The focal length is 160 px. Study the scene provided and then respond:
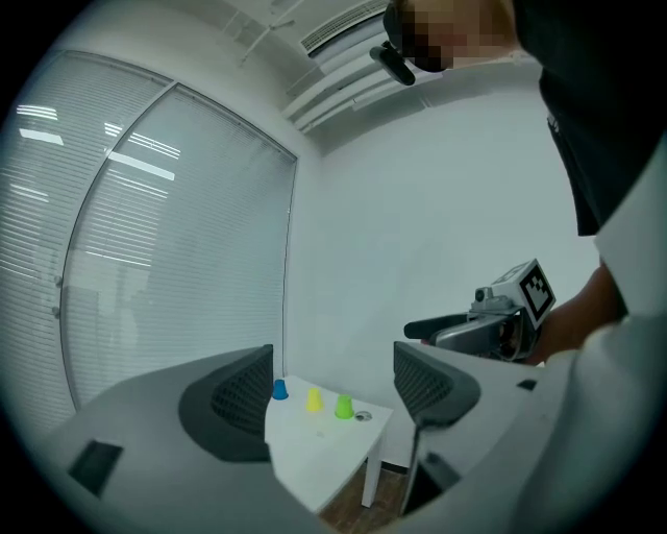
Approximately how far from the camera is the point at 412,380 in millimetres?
65

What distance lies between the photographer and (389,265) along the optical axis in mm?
846

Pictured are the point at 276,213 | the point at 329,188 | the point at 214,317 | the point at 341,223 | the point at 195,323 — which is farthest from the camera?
the point at 329,188

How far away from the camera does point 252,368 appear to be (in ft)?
0.20

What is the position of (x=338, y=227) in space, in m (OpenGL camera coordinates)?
(0.033, 0.272, -1.094)

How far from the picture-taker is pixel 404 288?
2.545 ft

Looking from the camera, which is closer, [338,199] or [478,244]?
[478,244]

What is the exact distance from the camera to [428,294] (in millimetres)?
703

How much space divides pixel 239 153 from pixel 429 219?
1.17 m

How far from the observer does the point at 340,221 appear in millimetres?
1096

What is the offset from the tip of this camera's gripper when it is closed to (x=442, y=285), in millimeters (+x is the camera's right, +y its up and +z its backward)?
(522, -39, -565)

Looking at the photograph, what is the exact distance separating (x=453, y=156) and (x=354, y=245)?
0.86 meters

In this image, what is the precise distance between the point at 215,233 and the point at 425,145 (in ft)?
4.49

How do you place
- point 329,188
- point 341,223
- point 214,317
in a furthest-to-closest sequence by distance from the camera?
point 329,188 > point 341,223 > point 214,317

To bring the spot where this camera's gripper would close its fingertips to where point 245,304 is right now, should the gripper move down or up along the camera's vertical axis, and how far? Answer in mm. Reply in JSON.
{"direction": "down", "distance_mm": 139}

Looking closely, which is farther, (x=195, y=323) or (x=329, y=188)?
(x=329, y=188)

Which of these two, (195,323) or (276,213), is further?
(276,213)

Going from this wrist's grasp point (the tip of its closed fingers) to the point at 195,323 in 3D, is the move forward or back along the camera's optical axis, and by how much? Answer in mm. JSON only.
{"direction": "forward", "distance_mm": 408}

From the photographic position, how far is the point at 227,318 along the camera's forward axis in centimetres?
64.3

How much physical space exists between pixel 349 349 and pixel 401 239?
71.2 centimetres

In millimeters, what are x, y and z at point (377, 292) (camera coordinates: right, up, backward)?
(247, -147, -854)

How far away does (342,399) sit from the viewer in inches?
18.81

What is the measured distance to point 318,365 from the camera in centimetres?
96.9

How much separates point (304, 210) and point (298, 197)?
0.10 metres

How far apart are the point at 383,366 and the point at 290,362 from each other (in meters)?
0.57

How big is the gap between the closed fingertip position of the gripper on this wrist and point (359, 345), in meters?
0.85

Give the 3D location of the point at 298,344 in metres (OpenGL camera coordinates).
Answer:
(-0.233, -0.523, -0.971)
